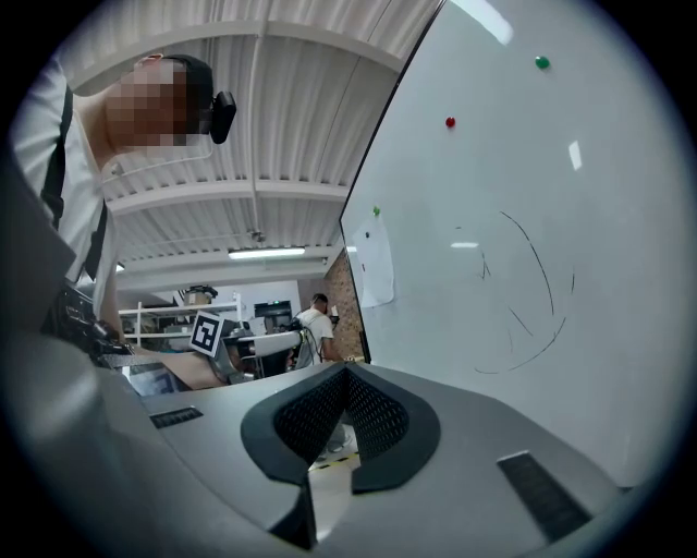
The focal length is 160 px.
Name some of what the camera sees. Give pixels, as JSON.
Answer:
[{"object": "person", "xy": [316, 327]}]

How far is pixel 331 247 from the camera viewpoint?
3.971m

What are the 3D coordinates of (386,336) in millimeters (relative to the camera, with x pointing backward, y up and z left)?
(-566, -215, -145)

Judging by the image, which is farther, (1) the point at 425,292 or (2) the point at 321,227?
(2) the point at 321,227

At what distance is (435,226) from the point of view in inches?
12.93

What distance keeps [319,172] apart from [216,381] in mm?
2433

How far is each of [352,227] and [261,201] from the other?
6.997ft

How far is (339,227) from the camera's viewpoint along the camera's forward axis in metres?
3.314

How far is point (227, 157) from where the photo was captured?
1.403 metres

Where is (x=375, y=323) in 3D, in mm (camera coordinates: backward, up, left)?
(-642, -186, -117)

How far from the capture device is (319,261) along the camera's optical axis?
14.072 ft

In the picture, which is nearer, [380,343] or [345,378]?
[345,378]

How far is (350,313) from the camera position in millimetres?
3166

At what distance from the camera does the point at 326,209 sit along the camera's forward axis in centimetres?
275.3

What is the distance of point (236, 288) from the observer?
3955 mm

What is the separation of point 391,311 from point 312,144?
203.2 cm

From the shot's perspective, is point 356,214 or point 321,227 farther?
point 321,227

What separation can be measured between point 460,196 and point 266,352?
1.455ft
